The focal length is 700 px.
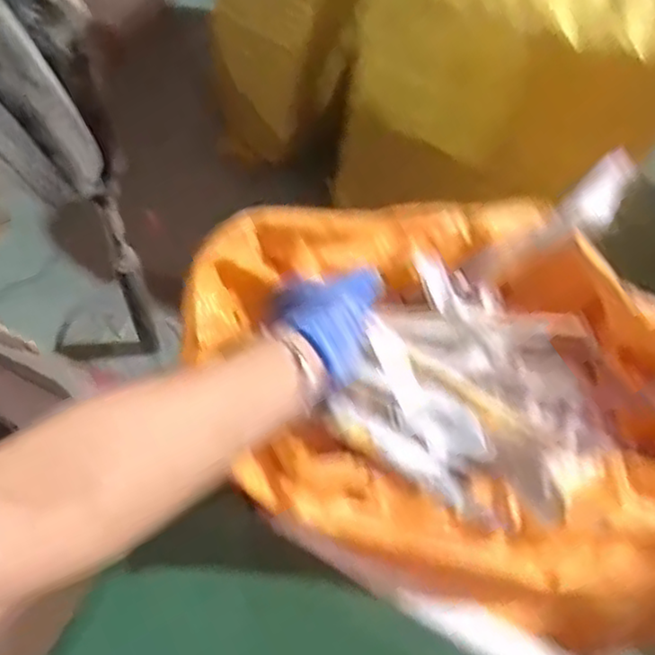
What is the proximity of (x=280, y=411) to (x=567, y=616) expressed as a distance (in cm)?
43.0

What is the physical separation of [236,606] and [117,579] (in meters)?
0.108

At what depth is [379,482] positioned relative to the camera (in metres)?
0.564

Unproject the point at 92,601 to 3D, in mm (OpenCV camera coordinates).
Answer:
(-207, 242, 597)

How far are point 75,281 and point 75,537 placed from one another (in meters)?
1.163

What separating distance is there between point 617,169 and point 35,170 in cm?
62.5

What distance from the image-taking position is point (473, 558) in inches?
23.30

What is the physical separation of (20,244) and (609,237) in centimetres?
126.5

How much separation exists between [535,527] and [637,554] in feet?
0.313

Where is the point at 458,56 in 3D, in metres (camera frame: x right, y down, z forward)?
(0.191, -0.409, 1.106)

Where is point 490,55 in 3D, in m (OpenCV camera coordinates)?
(0.232, -0.400, 1.083)

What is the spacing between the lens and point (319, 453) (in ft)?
1.800

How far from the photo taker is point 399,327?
2.012ft

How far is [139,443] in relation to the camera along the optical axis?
1.154ft

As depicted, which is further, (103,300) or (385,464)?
(103,300)

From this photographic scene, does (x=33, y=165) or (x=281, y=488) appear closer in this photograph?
(x=281, y=488)

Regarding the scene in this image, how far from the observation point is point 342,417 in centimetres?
54.4

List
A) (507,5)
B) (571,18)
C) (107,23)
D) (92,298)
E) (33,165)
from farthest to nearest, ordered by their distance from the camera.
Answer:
(107,23)
(92,298)
(507,5)
(571,18)
(33,165)

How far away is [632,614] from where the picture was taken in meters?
0.676

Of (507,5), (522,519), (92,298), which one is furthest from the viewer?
(92,298)

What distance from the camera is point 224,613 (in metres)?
0.613

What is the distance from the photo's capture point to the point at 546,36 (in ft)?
2.945

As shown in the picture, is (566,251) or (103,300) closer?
(566,251)
